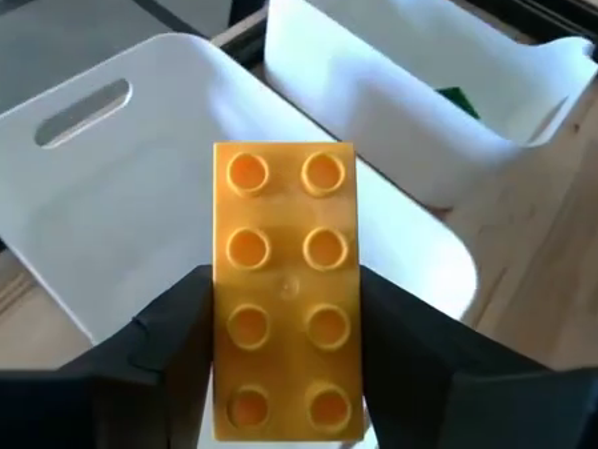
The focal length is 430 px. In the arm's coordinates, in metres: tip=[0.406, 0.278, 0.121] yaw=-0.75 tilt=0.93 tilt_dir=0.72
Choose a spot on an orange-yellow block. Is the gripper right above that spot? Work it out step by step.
Orange-yellow block: at (284, 289)
Going straight down, the gripper lands at: (284, 288)
Error right in the picture ≈ -0.002 m
Error up in the picture ≈ -0.006 m
Picture right, in the arm's axes = (cos(yaw), sin(yaw)) = (cos(-0.75), sin(-0.75)) = (0.732, -0.682)
Picture up, in the arm's axes = (-sin(yaw), cos(yaw)) = (0.682, 0.732)
Move = error right * picture right + error up * picture up = -0.002 * (0.732, -0.682) + (-0.006) * (0.682, 0.732) = (-0.006, -0.003) m
Goal = tip + move = (0.406, 0.278) + (-0.006, -0.003) = (0.400, 0.275) m
Length of the move = sqrt((-0.006)^2 + (-0.003)^2) = 0.007 m
Lined up (within 0.02 m)? 0.007 < 0.02, so yes
